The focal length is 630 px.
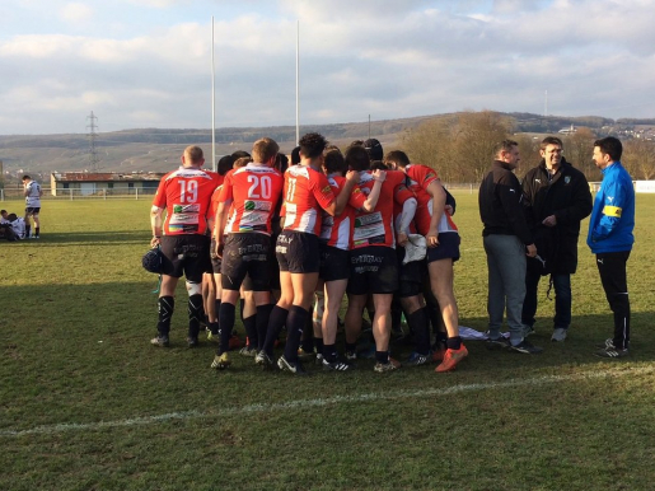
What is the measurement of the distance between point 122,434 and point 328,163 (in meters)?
2.81

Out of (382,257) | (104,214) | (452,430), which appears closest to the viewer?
(452,430)

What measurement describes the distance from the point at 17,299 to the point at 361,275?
228 inches

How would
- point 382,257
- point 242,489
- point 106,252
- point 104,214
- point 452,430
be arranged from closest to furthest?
point 242,489 < point 452,430 < point 382,257 < point 106,252 < point 104,214

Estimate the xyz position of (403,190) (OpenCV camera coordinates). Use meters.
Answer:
(0.69, -0.50, 5.75)

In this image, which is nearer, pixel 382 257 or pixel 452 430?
pixel 452 430

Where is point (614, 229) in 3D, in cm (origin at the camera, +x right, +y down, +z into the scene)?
(276, -15, 619)

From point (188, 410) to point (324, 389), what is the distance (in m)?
1.13

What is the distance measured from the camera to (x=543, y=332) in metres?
7.22

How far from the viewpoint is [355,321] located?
5.97m

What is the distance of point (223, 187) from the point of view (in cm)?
596

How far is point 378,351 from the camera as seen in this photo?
18.6ft

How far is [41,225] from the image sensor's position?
77.4 feet

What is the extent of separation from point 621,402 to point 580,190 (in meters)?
2.62

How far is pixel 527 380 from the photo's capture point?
5395 millimetres

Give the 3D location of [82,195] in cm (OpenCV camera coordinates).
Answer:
(-2298, -471, 5823)

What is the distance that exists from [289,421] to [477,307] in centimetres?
476

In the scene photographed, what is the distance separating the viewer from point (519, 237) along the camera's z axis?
242 inches

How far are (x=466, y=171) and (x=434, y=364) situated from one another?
77.0m

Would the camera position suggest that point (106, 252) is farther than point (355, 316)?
Yes

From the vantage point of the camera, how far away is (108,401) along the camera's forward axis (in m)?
4.85

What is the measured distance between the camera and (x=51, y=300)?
29.1 feet
